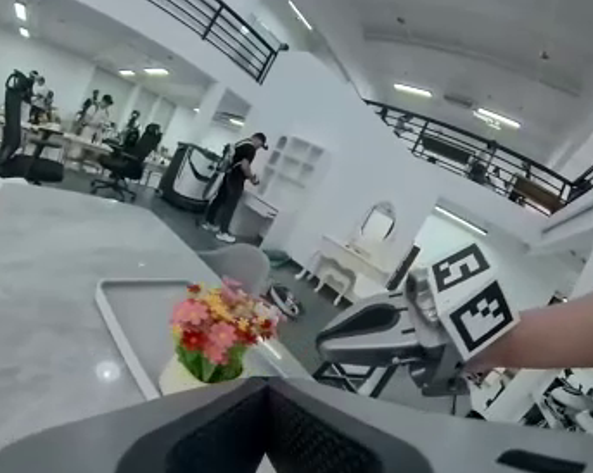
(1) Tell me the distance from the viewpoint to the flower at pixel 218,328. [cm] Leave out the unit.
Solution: 29.3
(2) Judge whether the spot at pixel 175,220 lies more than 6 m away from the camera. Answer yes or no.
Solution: no
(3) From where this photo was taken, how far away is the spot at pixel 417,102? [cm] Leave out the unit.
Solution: 643.5
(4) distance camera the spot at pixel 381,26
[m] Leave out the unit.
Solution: 5.015
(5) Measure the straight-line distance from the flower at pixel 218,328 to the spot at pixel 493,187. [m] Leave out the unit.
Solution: 5.302
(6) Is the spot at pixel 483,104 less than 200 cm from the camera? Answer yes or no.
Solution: no
